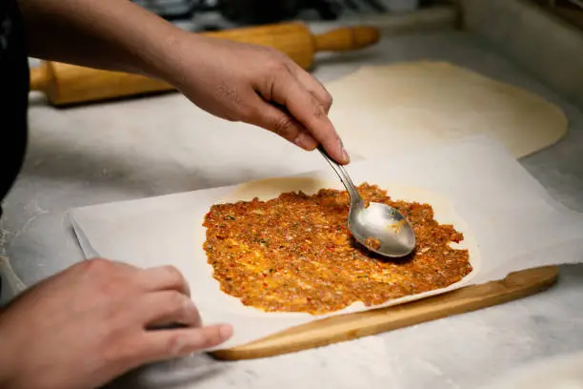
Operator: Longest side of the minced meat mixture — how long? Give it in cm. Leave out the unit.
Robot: 23
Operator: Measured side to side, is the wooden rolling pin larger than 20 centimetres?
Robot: no
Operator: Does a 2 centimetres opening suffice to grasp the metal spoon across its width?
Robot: no
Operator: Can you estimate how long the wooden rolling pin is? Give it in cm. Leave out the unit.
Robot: 39
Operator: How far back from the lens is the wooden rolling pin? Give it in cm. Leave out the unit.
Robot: 125
